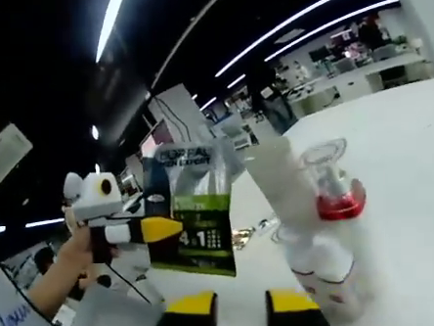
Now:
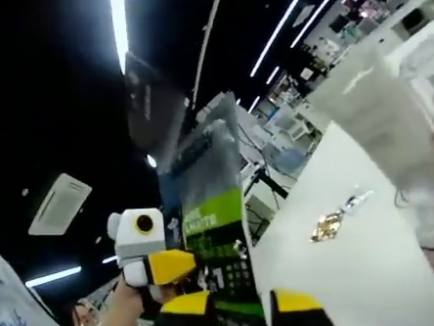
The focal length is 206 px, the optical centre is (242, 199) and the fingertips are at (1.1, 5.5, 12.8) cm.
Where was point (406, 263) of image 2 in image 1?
[290, 279]
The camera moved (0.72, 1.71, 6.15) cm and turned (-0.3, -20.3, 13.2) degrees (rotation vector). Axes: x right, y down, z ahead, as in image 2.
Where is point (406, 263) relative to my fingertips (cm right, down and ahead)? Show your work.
Match in image 1: (290, 279)
Lens distortion: too large to triangulate
Depth ≈ 15.6 cm
Right of the camera ≈ 17.0 cm
Down from the camera ≈ 6.7 cm
Offset = (right, down, depth) - fingertips = (17.0, 6.7, 15.6) - (1.1, 5.5, 12.8) = (15.9, 1.2, 2.8) cm
Is that point where the fingertips would close? no
